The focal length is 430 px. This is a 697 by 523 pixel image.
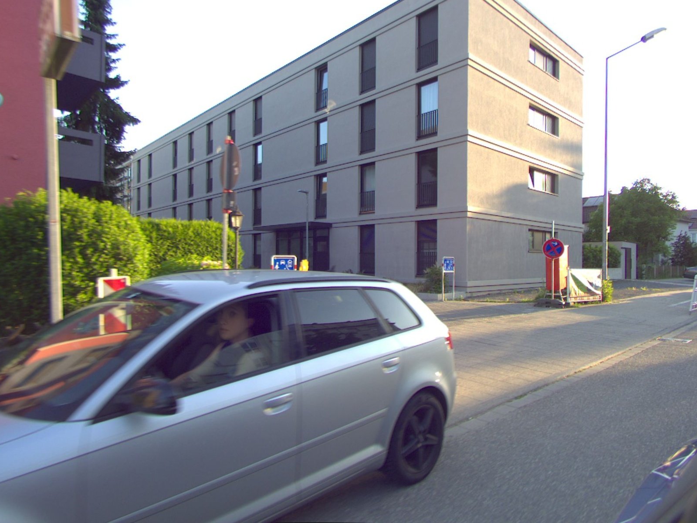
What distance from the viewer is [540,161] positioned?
70.7ft

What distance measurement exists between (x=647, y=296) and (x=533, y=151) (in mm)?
7808

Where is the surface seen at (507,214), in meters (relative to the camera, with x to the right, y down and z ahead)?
(6.82, -1.95, 19.20)

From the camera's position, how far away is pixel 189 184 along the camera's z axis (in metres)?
36.0

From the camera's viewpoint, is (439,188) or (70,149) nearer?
(70,149)

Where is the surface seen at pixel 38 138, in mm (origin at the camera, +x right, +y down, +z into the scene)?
(-7470, -2842, 9892)

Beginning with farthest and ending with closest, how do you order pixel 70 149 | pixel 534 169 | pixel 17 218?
pixel 534 169 → pixel 70 149 → pixel 17 218

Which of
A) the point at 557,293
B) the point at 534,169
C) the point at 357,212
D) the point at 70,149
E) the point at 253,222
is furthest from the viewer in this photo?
the point at 253,222

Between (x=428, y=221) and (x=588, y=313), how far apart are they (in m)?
8.28

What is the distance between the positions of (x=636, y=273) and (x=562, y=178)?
565 inches

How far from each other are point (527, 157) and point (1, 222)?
20.4m

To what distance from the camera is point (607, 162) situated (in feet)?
51.7

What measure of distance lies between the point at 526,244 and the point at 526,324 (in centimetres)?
1162

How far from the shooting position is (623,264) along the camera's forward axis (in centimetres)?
3133

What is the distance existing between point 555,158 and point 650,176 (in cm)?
2727

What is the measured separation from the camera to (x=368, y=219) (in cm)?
2096

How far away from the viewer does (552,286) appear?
14.0 meters

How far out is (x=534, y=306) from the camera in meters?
13.1

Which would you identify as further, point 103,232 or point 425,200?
point 425,200

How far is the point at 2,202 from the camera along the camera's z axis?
548cm

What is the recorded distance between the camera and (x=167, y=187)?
38.6 meters

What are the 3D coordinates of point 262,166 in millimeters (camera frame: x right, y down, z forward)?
(-5578, -5898, 27568)

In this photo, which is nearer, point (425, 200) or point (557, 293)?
point (557, 293)
